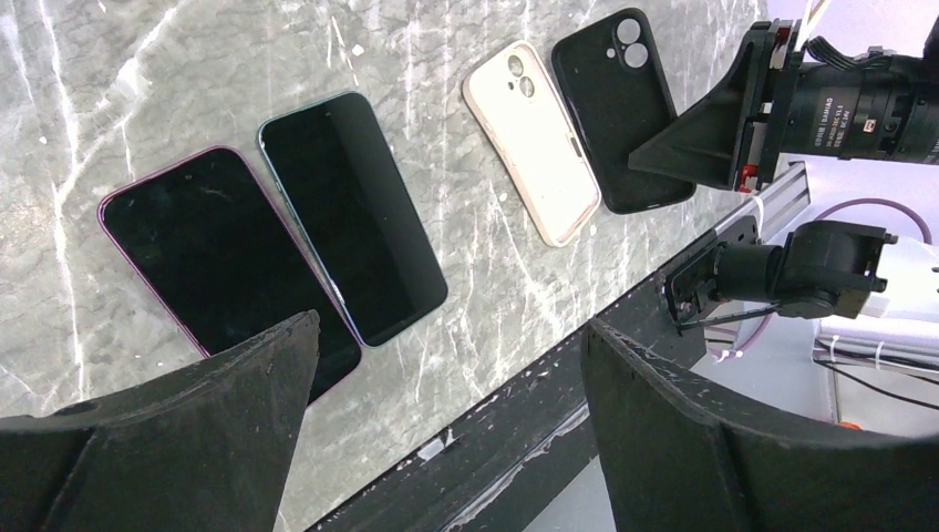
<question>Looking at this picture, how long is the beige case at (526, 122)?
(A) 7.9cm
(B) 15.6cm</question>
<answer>(B) 15.6cm</answer>
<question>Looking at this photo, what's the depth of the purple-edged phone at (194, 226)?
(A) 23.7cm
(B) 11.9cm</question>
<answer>(A) 23.7cm</answer>
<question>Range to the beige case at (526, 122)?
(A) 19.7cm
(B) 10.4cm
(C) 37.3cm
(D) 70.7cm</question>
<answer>(C) 37.3cm</answer>
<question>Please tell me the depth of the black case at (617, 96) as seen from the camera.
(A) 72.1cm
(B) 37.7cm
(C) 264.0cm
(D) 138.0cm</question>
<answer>(B) 37.7cm</answer>
